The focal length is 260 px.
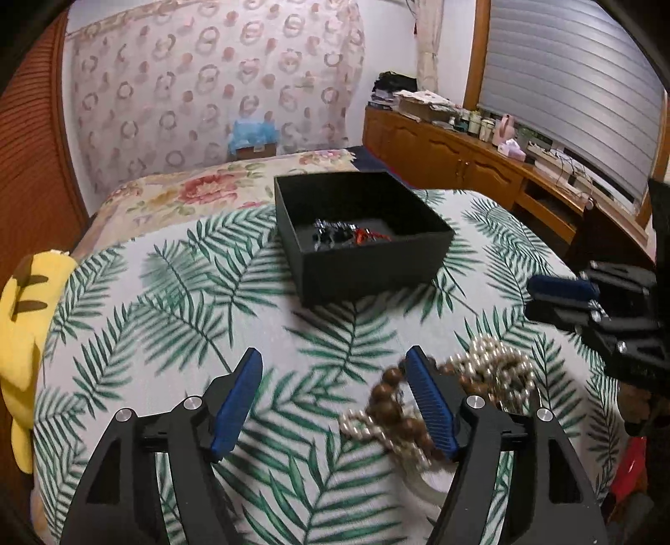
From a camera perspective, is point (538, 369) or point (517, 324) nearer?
point (538, 369)

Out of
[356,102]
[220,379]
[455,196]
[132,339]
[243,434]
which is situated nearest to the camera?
[220,379]

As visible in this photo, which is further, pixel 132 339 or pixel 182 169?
pixel 182 169

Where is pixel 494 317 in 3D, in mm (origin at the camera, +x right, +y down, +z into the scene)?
(149, 30, 206)

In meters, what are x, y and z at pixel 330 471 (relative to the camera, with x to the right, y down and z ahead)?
(-0.002, 0.104, 0.118)

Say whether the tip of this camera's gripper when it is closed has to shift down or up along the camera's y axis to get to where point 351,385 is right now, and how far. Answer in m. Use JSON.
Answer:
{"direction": "down", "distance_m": 0.030}

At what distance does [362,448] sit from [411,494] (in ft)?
0.141

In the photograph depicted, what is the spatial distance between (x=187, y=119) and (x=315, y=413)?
80.92 inches

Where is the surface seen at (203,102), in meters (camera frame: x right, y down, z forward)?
(-0.946, -1.315, 1.330)

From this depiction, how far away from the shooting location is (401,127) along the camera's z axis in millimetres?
1608

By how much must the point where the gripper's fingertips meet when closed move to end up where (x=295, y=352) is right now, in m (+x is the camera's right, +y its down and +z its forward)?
(-0.027, 0.011, 0.041)

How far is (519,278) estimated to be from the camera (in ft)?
0.823

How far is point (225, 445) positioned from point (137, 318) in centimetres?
17.4

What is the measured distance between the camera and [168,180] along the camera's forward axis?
996mm

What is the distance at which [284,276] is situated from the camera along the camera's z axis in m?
0.222

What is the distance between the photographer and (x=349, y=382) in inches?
6.27

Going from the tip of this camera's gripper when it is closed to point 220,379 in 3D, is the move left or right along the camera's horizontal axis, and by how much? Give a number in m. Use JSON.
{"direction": "left", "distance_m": 0.045}

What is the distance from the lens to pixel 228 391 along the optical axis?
83mm

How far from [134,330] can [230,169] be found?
1165mm

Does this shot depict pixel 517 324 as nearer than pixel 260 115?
Yes

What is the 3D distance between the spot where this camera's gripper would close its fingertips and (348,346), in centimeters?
5.0

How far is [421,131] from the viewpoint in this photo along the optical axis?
4.771 ft

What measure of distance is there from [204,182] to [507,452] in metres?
1.266

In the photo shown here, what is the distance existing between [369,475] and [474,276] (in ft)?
0.708

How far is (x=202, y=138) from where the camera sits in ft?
4.978

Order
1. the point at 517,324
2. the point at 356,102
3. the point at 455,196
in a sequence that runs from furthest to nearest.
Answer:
the point at 356,102 → the point at 455,196 → the point at 517,324

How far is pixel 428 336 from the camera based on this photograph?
0.620 ft
